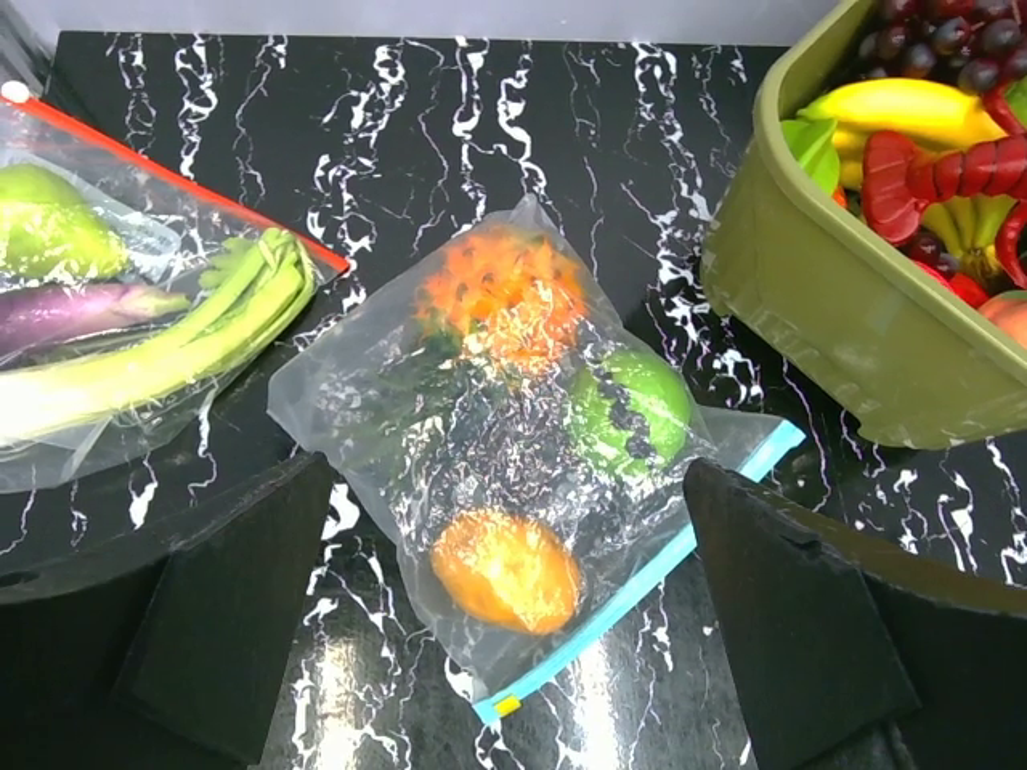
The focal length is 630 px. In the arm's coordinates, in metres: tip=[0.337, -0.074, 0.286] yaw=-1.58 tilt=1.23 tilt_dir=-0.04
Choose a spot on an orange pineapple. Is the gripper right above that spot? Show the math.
Orange pineapple: at (501, 297)
Spot straight below the gripper: (475, 560)
Error right in the image ≈ 0.009 m
Error up in the image ≈ 0.143 m
Image right, in the arm's axes = (cos(yaw), sin(yaw)) = (cos(-1.58), sin(-1.58)) = (-0.009, -1.000)
Image up, in the arm's axes = (-sin(yaw), cos(yaw)) = (1.000, -0.009)
Move = error right × image right + error up × image up = 0.009 × (-0.009, -1.000) + 0.143 × (1.000, -0.009) = (0.143, -0.010) m
Goal = tip + move = (0.337, -0.074) + (0.143, -0.010) = (0.480, -0.084) m
Length of the move = √(0.143² + (-0.010)²) = 0.143 m
Lined up (within 0.02 m)? 0.143 ≥ 0.02, so no
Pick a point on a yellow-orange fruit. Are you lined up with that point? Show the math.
Yellow-orange fruit: at (506, 570)
Spot straight below the gripper: (475, 560)
Error right in the image ≈ 0.018 m
Error up in the image ≈ -0.005 m
Image right, in the arm's axes = (cos(yaw), sin(yaw)) = (cos(-1.58), sin(-1.58)) = (-0.009, -1.000)
Image up, in the arm's axes = (-sin(yaw), cos(yaw)) = (1.000, -0.009)
Move = error right × image right + error up × image up = 0.018 × (-0.009, -1.000) + (-0.005) × (1.000, -0.009) = (-0.005, -0.018) m
Goal = tip + move = (0.337, -0.074) + (-0.005, -0.018) = (0.332, -0.092) m
Length of the move = √((-0.005)² + (-0.018)²) = 0.019 m
Lined up (within 0.02 m)? 0.019 < 0.02, so yes
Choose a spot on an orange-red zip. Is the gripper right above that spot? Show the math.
Orange-red zip: at (190, 188)
Spot straight below the gripper: (475, 560)
Error right in the image ≈ -0.219 m
Error up in the image ≈ 0.266 m
Image right, in the arm's axes = (cos(yaw), sin(yaw)) = (cos(-1.58), sin(-1.58)) = (-0.009, -1.000)
Image up, in the arm's axes = (-sin(yaw), cos(yaw)) = (1.000, -0.009)
Move = error right × image right + error up × image up = -0.219 × (-0.009, -1.000) + 0.266 × (1.000, -0.009) = (0.268, 0.217) m
Goal = tip + move = (0.337, -0.074) + (0.268, 0.217) = (0.605, 0.143) m
Length of the move = √(0.268² + 0.217²) = 0.345 m
Lined up (within 0.02 m)? 0.345 ≥ 0.02, so no
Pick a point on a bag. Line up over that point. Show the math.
Bag: at (466, 433)
Spot straight below the gripper: (475, 560)
Error right in the image ≈ -0.008 m
Error up in the image ≈ 0.072 m
Image right, in the arm's axes = (cos(yaw), sin(yaw)) = (cos(-1.58), sin(-1.58)) = (-0.009, -1.000)
Image up, in the arm's axes = (-sin(yaw), cos(yaw)) = (1.000, -0.009)
Move = error right × image right + error up × image up = -0.008 × (-0.009, -1.000) + 0.072 × (1.000, -0.009) = (0.072, 0.007) m
Goal = tip + move = (0.337, -0.074) + (0.072, 0.007) = (0.409, -0.067) m
Length of the move = √(0.072² + 0.007²) = 0.072 m
Already lined up (within 0.02 m)? 0.072 ≥ 0.02, so no
